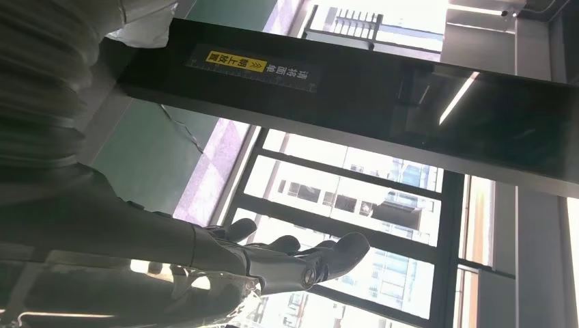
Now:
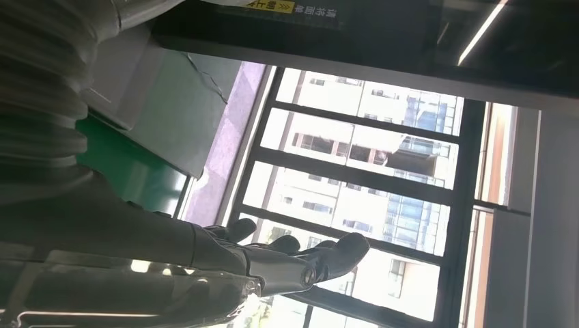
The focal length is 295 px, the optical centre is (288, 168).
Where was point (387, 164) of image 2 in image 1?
[373, 215]
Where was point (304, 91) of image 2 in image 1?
[291, 141]
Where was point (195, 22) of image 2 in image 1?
[164, 74]
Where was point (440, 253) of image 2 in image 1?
[426, 316]
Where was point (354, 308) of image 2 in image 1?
out of view
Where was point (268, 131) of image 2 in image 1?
[253, 178]
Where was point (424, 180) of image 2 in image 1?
[409, 233]
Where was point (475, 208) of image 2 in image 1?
[460, 267]
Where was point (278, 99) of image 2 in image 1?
[264, 147]
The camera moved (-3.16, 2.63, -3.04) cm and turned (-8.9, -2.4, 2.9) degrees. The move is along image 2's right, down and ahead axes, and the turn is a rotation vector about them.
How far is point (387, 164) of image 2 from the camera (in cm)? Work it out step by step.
In image 1: (373, 215)
Lens distortion: small
Corrected for the turn = (373, 215) rotated by (8.9, 2.4, -2.9) degrees = (387, 164)
Parallax in x = 387 - 387 = 0 px, too small to triangulate
Depth ≈ 266.4 cm
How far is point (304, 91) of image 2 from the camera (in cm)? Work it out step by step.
In image 1: (291, 141)
Lens distortion: small
Corrected for the turn = (291, 141) rotated by (8.9, 2.4, -2.9) degrees = (301, 93)
Parallax in x = 301 - 304 = -3 px, too small to triangulate
Depth ≈ 298.2 cm
